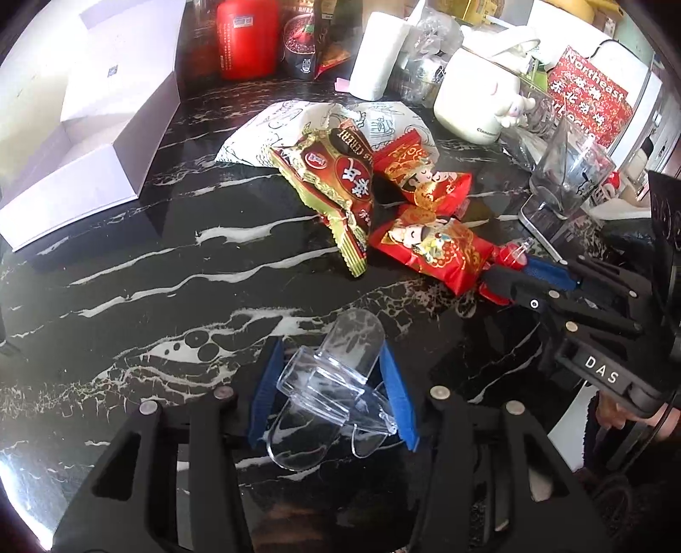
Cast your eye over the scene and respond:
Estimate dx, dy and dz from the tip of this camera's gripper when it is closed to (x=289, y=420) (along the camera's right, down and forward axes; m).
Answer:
(-0.021, 0.037, -0.020)

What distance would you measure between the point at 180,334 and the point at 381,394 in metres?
0.112

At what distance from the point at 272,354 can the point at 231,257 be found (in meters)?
0.080

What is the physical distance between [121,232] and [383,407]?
218 millimetres

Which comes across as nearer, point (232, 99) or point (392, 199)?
point (392, 199)

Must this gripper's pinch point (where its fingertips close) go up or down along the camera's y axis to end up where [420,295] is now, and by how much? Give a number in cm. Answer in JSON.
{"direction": "up", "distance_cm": 2.1}

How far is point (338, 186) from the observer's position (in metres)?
0.130

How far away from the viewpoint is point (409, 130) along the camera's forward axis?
7.47 inches

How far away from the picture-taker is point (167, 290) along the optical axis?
13.8cm

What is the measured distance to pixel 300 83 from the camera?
0.328 m

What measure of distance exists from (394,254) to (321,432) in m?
0.109

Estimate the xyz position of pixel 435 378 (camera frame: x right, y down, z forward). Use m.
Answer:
(0.057, 0.059, 0.128)

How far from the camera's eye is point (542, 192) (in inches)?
9.37

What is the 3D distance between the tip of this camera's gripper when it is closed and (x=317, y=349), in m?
0.009

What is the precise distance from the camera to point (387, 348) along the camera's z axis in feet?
0.350

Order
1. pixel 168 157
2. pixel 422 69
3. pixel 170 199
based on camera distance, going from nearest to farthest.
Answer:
pixel 170 199, pixel 168 157, pixel 422 69

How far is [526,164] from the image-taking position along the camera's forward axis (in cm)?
27.1

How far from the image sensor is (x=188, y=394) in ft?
0.360

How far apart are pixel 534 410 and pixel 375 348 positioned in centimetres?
12.5

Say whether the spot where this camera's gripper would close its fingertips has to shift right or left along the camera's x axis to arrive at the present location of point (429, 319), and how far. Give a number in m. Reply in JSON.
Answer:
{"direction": "right", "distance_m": 0.058}

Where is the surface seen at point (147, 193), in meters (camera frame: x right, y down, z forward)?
(-0.160, -0.069, 0.178)

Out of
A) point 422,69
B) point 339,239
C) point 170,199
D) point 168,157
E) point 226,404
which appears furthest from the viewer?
point 422,69

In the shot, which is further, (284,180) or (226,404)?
(284,180)

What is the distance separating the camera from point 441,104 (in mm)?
263

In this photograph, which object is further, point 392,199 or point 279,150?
point 392,199

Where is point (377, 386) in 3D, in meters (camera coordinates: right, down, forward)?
(0.023, 0.058, 0.123)

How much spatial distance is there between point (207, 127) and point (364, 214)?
0.228m
